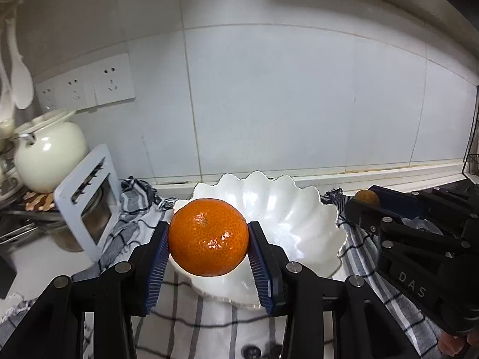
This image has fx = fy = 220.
Operator: If someone behind the camera can't find the mandarin located at (207,237), should I say check to the right or left of the cream kettle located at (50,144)?
A) right
B) left
Robot: A
Operator: With x increasing rightward in the image, would sorting the list [the cream kettle, the mandarin located at (207,237)] by ascending x leave it unchanged?
A) no
B) yes
Robot: B
Operator: Suppose the photo is turned upside down. Does the mandarin located at (207,237) end up nearer the top than the cream kettle?
A) yes
B) no
Robot: A
Operator: Reading the picture upward from its lower edge, which comes last, the cream kettle or the mandarin located at (207,237)?
A) the cream kettle
B) the mandarin
Robot: A
